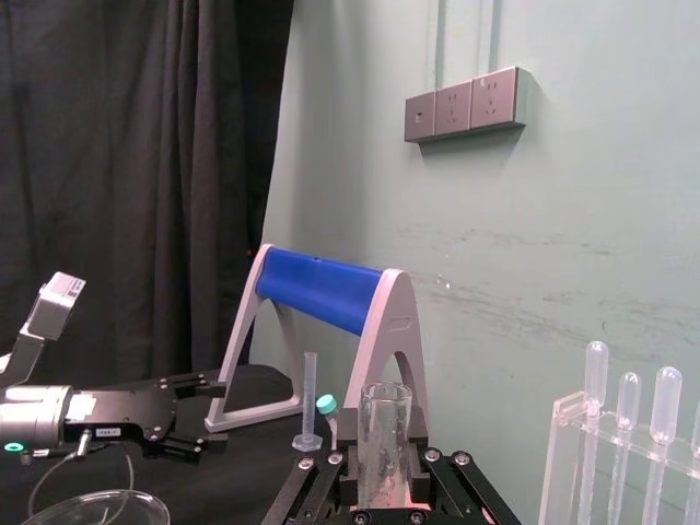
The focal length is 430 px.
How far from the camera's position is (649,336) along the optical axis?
0.57 meters

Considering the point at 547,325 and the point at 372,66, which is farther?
the point at 372,66

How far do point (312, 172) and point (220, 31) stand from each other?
1.459 ft

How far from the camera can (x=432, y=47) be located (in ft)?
2.86

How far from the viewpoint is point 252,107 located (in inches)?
46.42

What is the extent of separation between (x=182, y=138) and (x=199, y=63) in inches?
6.71

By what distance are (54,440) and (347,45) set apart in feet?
3.52

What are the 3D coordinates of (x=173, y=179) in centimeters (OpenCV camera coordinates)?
(-43.8, -21.7, 103.8)

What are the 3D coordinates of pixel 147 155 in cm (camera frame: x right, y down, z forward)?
(-53.1, -29.1, 109.7)

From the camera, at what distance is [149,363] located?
1.14 meters

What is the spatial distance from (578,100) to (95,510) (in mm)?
752

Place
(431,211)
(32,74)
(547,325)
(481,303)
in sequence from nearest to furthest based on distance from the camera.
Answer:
(547,325), (481,303), (431,211), (32,74)

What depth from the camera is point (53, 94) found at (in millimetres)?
1042

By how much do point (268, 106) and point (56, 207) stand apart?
0.61 metres

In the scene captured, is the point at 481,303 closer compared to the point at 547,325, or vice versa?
the point at 547,325

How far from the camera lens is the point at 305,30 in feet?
4.24

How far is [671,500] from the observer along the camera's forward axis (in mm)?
540

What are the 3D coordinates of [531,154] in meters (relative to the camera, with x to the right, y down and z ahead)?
(0.291, -0.189, 0.706)

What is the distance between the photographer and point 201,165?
3.107 feet

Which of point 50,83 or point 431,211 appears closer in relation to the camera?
point 431,211

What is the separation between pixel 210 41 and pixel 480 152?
0.63 meters

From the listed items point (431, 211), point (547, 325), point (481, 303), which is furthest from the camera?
point (431, 211)

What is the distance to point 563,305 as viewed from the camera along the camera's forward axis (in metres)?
0.67
